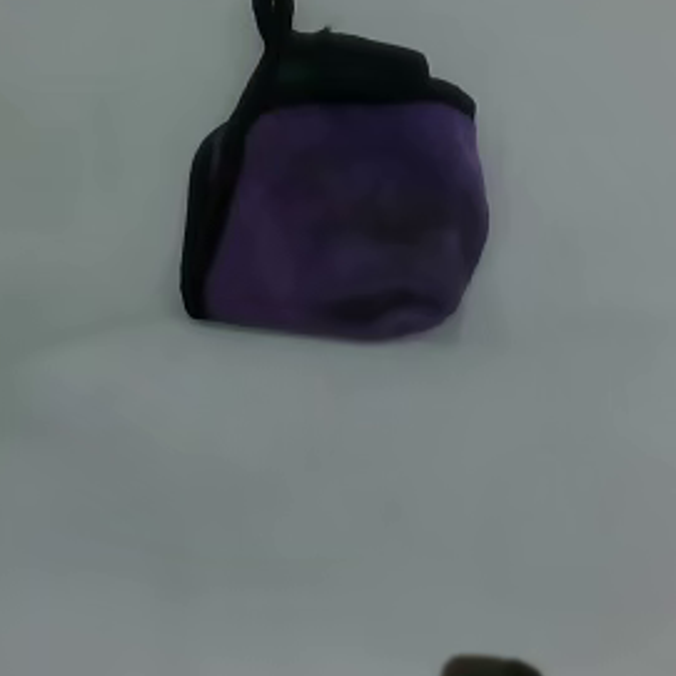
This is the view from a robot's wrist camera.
(1) In the real world, how wide is the rag at (347, 213), in m? Roughly is fine. Digits only.
Solution: 0.11
(2) Can you tell how far the rag at (347, 213) is from the camera, in m? Roughly is fine. Digits only.
Solution: 0.56
